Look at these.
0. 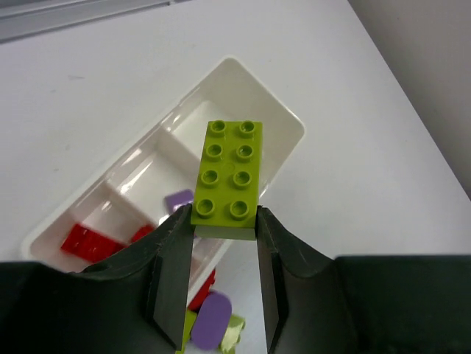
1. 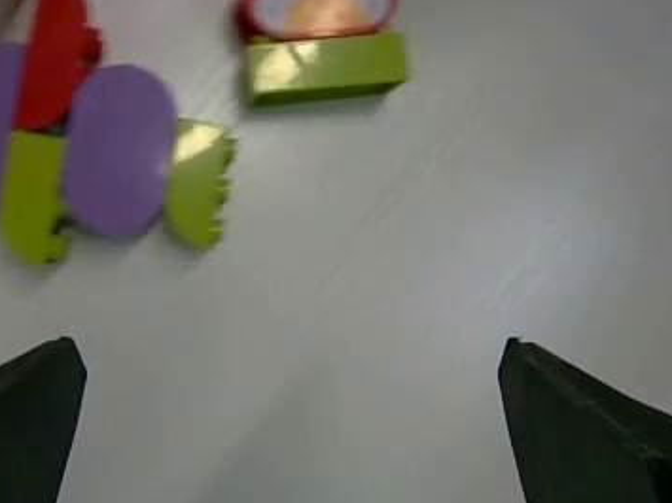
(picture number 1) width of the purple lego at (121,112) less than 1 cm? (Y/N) N
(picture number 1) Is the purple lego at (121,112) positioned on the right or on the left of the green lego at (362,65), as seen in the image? left
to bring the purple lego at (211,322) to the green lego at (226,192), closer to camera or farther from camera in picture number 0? closer
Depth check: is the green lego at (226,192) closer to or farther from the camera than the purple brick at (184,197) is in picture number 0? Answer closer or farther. closer
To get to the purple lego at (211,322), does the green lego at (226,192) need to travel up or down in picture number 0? down
